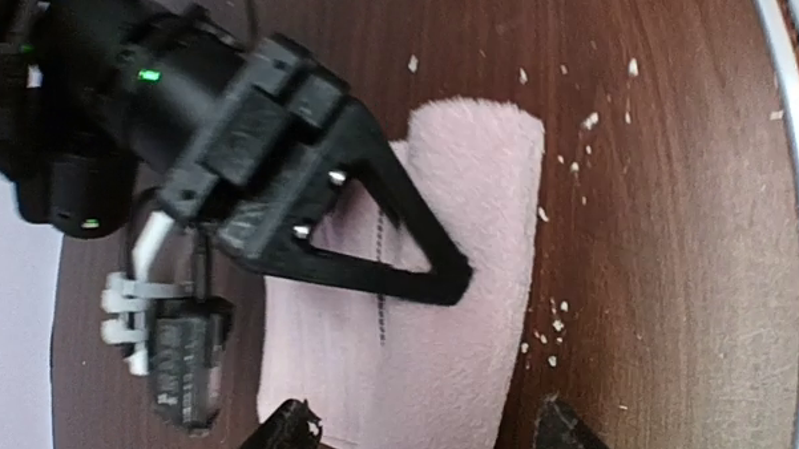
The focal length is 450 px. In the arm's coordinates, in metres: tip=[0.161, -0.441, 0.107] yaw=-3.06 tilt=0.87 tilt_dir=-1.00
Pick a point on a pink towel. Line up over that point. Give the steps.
Pink towel: at (404, 380)
Going straight down, the gripper lands at: (531, 382)
Error right in the image ≈ -0.057 m
Error up in the image ≈ 0.001 m
Image right, in the arm's axes = (cos(yaw), sin(yaw)) = (cos(-3.06), sin(-3.06)) = (-0.997, -0.082)
Image up, in the arm's axes = (-sin(yaw), cos(yaw)) = (0.082, -0.997)
Move = error right × image right + error up × image up = -0.057 × (-0.997, -0.082) + 0.001 × (0.082, -0.997) = (0.057, 0.004) m
New position = tip + move = (0.161, -0.441) + (0.057, 0.004) = (0.218, -0.437) m
Distance to move = √(0.057² + 0.004²) = 0.057 m
Lined up before the move (within 0.02 m)? 0.057 ≥ 0.02, so no
